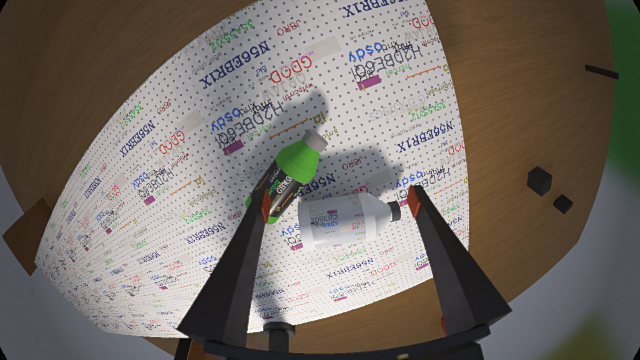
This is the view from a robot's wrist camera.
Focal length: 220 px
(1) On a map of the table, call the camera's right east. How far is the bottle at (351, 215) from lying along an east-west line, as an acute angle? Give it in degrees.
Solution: 8
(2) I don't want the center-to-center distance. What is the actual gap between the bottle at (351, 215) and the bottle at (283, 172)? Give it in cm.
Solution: 0.9
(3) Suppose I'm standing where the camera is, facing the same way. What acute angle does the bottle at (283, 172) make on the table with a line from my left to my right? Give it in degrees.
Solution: 52
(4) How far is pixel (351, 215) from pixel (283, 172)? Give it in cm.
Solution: 10.1
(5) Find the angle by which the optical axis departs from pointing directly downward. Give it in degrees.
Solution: 27
